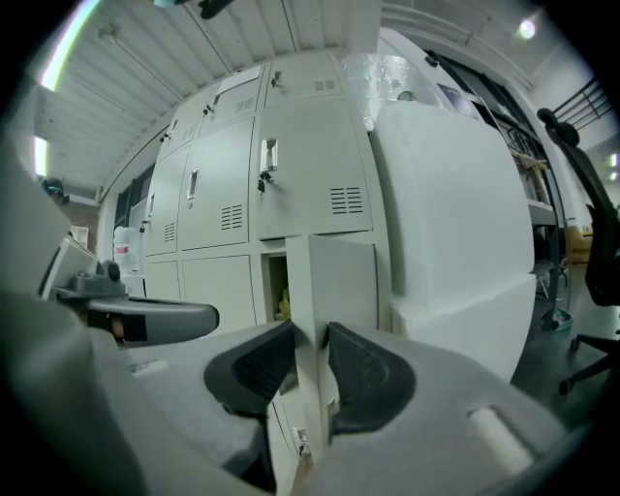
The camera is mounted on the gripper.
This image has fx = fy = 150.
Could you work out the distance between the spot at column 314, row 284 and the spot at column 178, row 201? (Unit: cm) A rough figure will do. about 57cm
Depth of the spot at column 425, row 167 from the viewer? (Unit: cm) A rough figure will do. about 23cm
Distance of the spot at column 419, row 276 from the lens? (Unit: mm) about 251mm
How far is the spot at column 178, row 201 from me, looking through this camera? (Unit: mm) about 387mm
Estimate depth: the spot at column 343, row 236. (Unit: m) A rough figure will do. about 0.30m
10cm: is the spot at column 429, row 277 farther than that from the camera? yep
